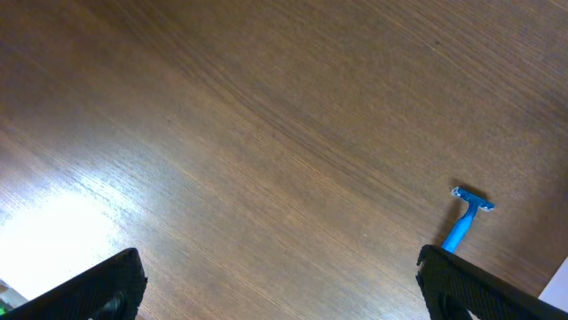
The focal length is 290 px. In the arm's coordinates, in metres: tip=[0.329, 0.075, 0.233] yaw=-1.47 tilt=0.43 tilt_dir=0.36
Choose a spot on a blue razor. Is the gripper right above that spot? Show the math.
Blue razor: at (477, 204)
Where the gripper would land: (308, 181)
Offset right in the image ≈ 0.182 m
Offset up in the image ≈ -0.018 m
Image right, in the arm's axes = (cos(yaw), sin(yaw)) = (cos(-1.47), sin(-1.47)) = (0.101, -0.995)
Image up, in the arm's axes = (-sin(yaw), cos(yaw)) = (0.995, 0.101)
Move = offset right × image right + offset up × image up = 0.182 × (0.101, -0.995) + (-0.018) × (0.995, 0.101) = (0.000, -0.183) m
New position = tip + move = (0.329, 0.075) + (0.000, -0.183) = (0.329, -0.108) m
Length of the move = √(0.000² + (-0.183)²) = 0.183 m
Lined up (within 0.02 m)? 0.183 ≥ 0.02, so no
